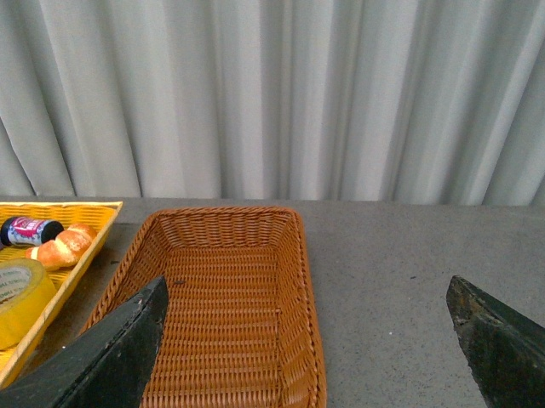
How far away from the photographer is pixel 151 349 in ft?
0.29

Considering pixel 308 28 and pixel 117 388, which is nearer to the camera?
pixel 117 388

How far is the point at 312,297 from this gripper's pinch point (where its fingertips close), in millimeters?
299

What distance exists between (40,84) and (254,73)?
1.300ft

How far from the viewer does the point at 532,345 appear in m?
0.07

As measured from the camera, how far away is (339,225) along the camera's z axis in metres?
0.64

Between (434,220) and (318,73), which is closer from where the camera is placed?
(318,73)

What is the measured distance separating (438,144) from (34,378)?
71.3cm

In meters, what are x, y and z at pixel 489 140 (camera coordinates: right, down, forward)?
(0.408, -0.128, 0.634)

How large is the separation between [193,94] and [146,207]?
248 millimetres

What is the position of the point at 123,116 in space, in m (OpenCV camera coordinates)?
(-0.290, -0.180, 0.656)

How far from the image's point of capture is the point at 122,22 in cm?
57.0

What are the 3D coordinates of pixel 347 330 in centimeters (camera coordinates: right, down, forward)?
(9.4, 15.3, 42.3)

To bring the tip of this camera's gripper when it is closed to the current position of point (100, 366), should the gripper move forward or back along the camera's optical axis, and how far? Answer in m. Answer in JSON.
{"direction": "back", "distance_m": 0.032}

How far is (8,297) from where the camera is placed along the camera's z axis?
1.373 ft

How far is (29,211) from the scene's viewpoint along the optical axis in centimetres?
58.5

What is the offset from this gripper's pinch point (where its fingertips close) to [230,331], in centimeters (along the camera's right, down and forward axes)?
(-5.9, 12.6, 30.5)

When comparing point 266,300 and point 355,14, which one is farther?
point 355,14

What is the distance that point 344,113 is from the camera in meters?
0.66

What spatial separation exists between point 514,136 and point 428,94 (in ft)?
0.61

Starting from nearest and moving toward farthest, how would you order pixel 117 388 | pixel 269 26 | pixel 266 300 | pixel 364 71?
pixel 117 388 < pixel 266 300 < pixel 269 26 < pixel 364 71

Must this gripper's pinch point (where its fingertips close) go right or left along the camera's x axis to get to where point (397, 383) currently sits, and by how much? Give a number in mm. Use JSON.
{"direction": "right", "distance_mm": 126}

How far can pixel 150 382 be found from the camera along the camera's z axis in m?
0.35

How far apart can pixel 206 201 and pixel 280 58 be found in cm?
32.0

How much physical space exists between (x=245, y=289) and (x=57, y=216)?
372mm

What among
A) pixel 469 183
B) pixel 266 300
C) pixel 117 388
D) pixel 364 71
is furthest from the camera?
pixel 469 183

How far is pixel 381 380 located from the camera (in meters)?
0.37
